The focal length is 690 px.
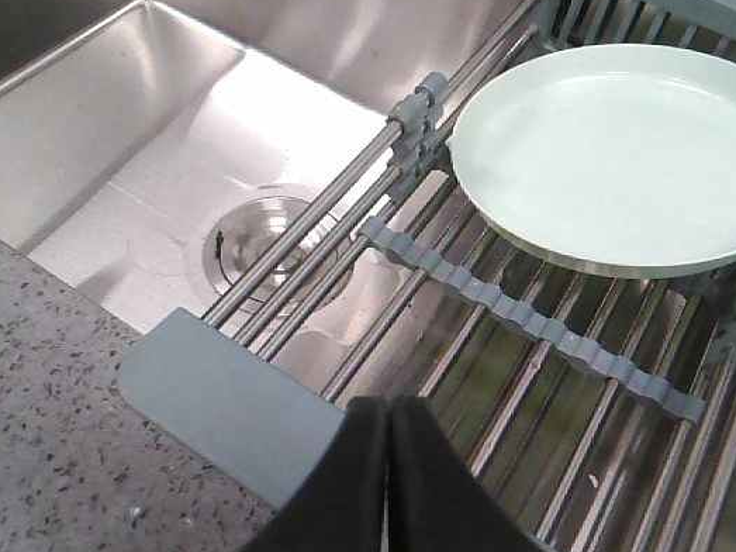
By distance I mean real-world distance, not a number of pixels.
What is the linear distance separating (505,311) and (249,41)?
378 mm

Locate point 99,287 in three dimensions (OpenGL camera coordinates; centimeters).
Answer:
(-17.0, -0.8, -45.0)

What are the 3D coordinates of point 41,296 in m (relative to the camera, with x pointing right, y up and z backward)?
(-0.103, -0.007, -0.226)

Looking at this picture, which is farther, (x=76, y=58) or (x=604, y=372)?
(x=76, y=58)

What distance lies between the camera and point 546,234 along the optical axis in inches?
13.09

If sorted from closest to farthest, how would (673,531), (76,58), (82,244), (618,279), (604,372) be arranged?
(673,531) < (604,372) < (618,279) < (82,244) < (76,58)

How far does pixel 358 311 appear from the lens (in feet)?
1.638

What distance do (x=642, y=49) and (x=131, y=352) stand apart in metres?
0.318

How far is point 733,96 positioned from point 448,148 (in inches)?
6.01

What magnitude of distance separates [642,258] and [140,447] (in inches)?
8.99

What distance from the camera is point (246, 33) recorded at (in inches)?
23.08

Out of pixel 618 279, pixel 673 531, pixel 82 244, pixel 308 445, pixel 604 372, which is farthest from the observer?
pixel 82 244

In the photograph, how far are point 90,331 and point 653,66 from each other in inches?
12.63

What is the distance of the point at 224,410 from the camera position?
193 millimetres

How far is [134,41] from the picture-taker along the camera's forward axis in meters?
0.579

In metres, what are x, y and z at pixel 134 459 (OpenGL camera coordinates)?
(-0.065, -0.051, -0.197)

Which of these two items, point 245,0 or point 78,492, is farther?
point 245,0

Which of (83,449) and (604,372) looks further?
(604,372)

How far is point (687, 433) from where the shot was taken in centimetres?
27.8

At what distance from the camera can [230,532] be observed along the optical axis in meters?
0.187

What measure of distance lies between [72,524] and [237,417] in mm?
52

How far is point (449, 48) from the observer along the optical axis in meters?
0.489

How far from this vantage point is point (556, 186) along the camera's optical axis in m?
0.355
